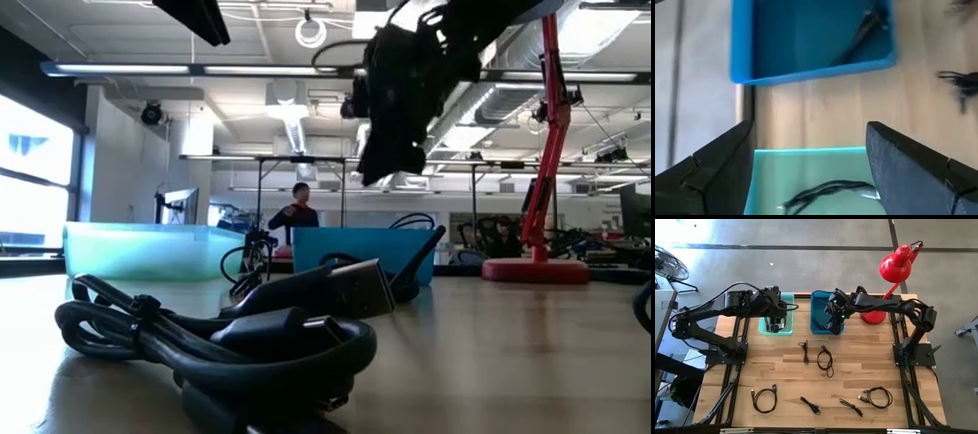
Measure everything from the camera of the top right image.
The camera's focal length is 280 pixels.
**how much further forward from the jaw tips to the blue bin at (x=794, y=18)
a) 405mm
b) 1550mm
c) 792mm
d) 3031mm**
a) 405mm

**What is the projected distance from the fingertips to the teal bin at (x=804, y=152) along the approach direction?
a) 1984mm
b) 281mm
c) 538mm
d) 1034mm**
b) 281mm

**by how far is the teal bin at (x=804, y=152) above or below the gripper axis in the wrist cam image
a) up by 183mm
b) down by 183mm**
b) down by 183mm

**Up or down from the gripper's aim in the wrist cam: how far to the blue bin at (x=794, y=18)?**
up by 6mm

